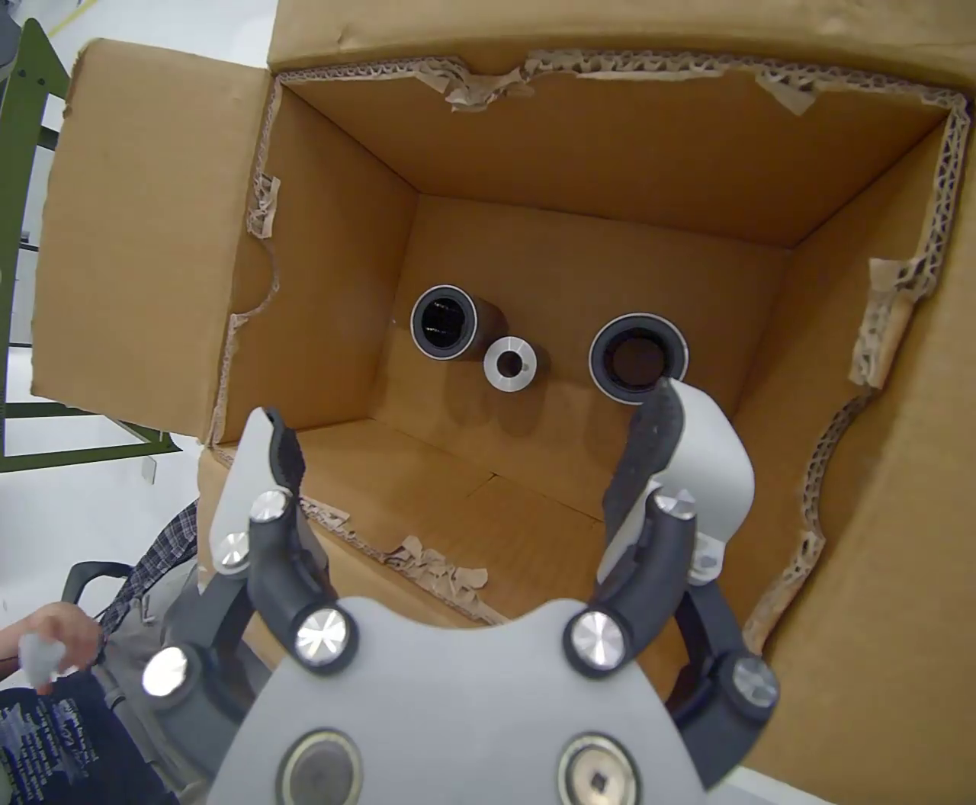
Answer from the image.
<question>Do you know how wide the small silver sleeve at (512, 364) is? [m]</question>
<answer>0.038 m</answer>
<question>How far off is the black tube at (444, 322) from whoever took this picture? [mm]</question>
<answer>267 mm</answer>
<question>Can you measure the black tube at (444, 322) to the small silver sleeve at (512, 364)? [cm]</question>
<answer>5.8 cm</answer>
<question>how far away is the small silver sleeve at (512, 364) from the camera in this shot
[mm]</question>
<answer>261 mm</answer>
